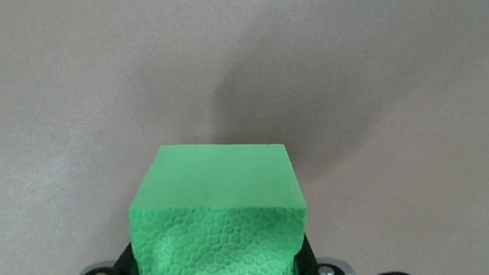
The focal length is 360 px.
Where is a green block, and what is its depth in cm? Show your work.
Position in the image: (219, 211)
Opposite edges: (132, 237), (303, 237)
Apparent size = 303 - 132 = 171 px
Actual size: about 5.8 cm
Distance from the camera = focal length * actual size / apparent size = 360 * 5.8 / 171 = 12.2 cm
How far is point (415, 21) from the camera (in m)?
0.208
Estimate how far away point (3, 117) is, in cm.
21.1
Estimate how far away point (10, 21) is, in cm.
19.9
